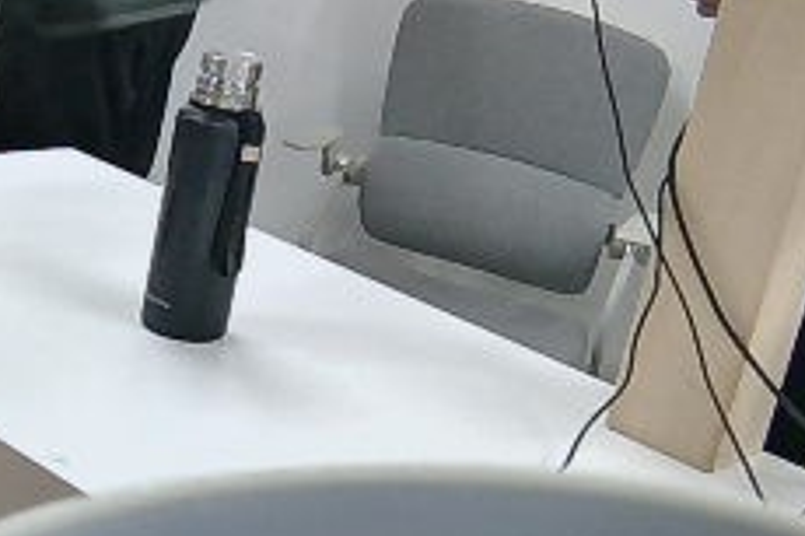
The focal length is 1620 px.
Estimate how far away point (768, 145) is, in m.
1.168
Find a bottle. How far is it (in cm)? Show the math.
Location: (215, 134)
Endpoints: (181, 339), (232, 56)
Size in pixels = sqrt((232 - 181)^2 + (339 - 56)^2) = 288 px
Actual size: about 22.6 cm
Distance = focal length * actual size / size in pixels = 1620 * 22.6 / 288 = 127.1 cm
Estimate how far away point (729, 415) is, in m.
1.209
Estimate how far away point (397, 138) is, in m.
2.612
